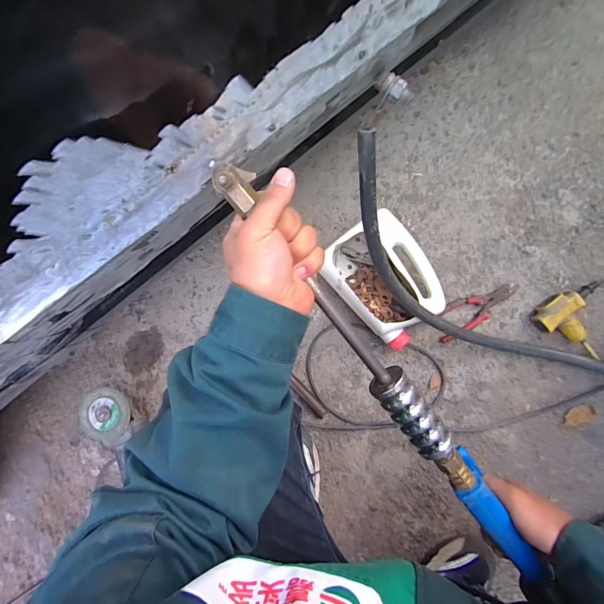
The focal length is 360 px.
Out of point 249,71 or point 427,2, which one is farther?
point 427,2

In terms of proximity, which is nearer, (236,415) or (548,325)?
(236,415)

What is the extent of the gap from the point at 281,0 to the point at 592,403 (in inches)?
31.99

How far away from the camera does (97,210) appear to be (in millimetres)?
284

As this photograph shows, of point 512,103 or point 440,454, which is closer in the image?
point 440,454

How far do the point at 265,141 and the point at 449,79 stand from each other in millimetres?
652

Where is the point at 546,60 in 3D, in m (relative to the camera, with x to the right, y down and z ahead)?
(0.519, -0.514, 0.755)

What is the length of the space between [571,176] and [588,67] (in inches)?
9.76

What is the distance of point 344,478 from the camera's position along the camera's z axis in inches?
27.52

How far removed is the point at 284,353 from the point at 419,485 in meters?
0.550

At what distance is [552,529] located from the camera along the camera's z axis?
382 mm

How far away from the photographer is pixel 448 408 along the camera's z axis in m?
0.690

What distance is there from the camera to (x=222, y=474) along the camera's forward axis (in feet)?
0.953

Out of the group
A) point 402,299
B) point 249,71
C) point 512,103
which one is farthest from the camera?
point 512,103

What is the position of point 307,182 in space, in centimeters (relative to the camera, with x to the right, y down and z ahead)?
(1.1, -26.2, 78.1)

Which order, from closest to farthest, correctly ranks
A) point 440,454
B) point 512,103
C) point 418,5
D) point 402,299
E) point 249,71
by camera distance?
point 249,71 < point 418,5 < point 440,454 < point 402,299 < point 512,103

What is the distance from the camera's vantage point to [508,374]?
27.11 inches

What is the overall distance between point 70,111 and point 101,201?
3.15 inches

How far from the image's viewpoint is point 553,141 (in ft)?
2.389

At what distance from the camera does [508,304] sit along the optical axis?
70.1cm

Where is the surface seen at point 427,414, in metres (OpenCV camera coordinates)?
(0.132, 0.118, 0.375)

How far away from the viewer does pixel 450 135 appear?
755 millimetres

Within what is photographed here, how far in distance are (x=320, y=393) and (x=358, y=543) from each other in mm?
290
